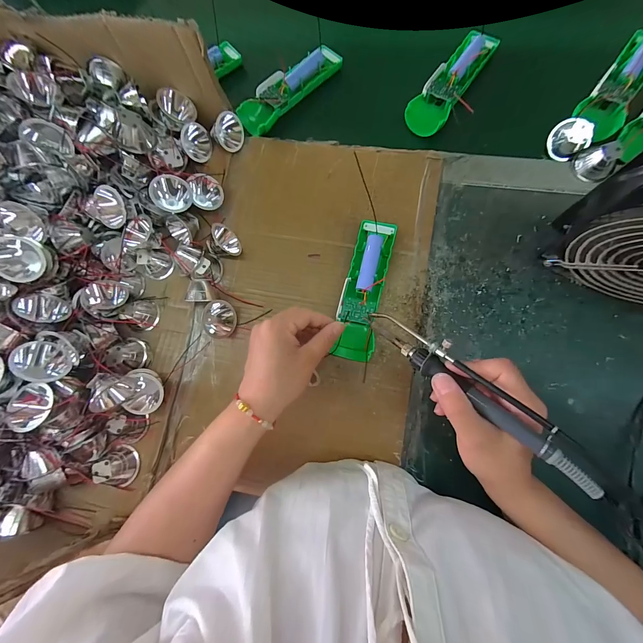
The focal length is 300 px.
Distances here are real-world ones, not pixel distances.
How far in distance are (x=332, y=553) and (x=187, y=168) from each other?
0.423 metres

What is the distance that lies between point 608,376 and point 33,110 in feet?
2.145

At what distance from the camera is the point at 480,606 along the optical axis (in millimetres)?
162

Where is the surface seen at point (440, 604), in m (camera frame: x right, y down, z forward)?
(0.065, 0.156, 0.163)

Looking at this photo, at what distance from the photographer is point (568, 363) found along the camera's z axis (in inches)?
12.46

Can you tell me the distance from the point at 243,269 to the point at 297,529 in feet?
0.914

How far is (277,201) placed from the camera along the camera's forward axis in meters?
0.376

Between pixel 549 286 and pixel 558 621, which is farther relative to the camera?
pixel 549 286

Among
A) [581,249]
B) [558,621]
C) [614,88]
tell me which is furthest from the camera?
[614,88]

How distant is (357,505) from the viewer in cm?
22.7

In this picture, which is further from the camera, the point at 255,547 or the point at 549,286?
the point at 549,286

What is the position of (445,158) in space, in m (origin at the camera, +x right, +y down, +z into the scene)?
(0.147, -0.193, 0.352)

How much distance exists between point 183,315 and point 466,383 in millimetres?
313

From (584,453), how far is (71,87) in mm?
653

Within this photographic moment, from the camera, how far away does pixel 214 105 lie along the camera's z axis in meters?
0.348

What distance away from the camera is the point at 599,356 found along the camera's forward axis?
312mm

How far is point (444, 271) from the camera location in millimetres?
347

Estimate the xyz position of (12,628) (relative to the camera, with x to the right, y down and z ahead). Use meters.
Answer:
(-0.183, 0.182, 0.175)

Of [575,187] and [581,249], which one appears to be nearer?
[581,249]

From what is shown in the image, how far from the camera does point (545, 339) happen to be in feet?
1.057

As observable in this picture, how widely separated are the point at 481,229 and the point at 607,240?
4.54 inches

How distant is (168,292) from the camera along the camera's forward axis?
0.367 meters

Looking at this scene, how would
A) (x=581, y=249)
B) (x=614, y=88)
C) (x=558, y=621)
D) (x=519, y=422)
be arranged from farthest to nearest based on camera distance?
1. (x=614, y=88)
2. (x=581, y=249)
3. (x=519, y=422)
4. (x=558, y=621)
